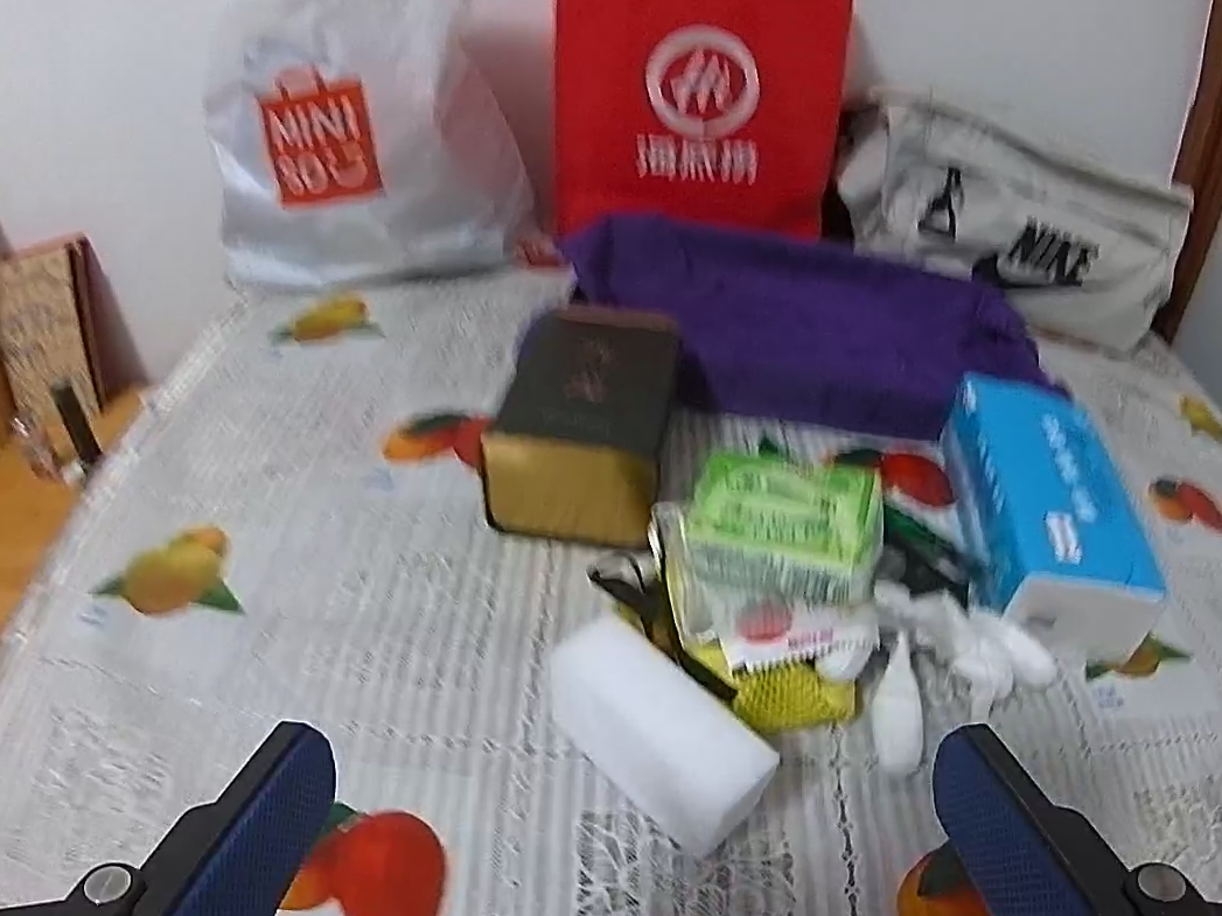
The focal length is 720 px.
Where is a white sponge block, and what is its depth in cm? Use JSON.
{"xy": [683, 760], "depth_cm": 21.1}
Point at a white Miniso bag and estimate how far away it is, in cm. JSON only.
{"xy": [365, 148], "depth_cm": 41.2}
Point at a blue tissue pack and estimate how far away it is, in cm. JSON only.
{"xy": [1053, 528], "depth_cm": 29.0}
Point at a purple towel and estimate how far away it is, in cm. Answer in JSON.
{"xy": [812, 333], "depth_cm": 49.3}
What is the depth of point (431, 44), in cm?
37.8
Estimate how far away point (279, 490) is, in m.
0.35
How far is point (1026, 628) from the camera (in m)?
0.29
